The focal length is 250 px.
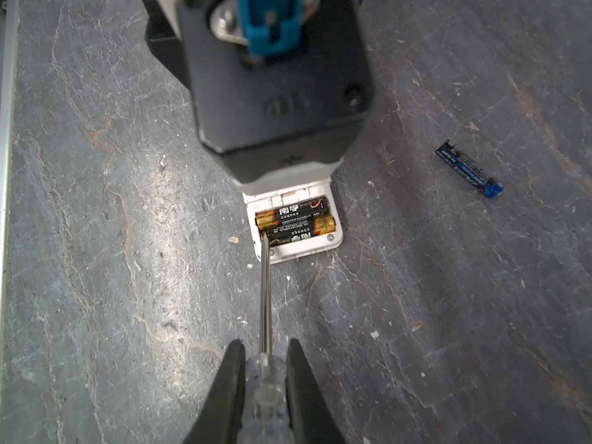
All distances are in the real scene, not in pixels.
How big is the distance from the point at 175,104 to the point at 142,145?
0.123ft

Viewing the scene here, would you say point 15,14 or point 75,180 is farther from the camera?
point 15,14

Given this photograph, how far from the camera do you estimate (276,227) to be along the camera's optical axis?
15.5cm

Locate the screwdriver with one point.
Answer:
(264,295)

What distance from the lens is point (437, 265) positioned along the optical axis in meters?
0.17

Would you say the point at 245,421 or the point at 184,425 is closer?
the point at 245,421

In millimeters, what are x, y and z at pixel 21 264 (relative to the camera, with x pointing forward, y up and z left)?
(153, -28, 189)

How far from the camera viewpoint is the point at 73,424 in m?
0.14

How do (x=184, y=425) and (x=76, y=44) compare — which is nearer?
(x=184, y=425)

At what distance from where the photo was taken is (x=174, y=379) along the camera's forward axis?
0.15m

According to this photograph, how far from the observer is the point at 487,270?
6.72 inches

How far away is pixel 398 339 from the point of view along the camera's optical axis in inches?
6.34

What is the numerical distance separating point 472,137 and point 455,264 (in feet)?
0.27

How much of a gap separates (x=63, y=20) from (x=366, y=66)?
286 mm

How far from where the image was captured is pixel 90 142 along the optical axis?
0.17 m

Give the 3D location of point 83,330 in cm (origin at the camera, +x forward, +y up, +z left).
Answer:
(15.0, -6.5, 13.7)

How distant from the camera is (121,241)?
16.0 centimetres

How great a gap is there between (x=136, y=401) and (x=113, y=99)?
0.647 feet
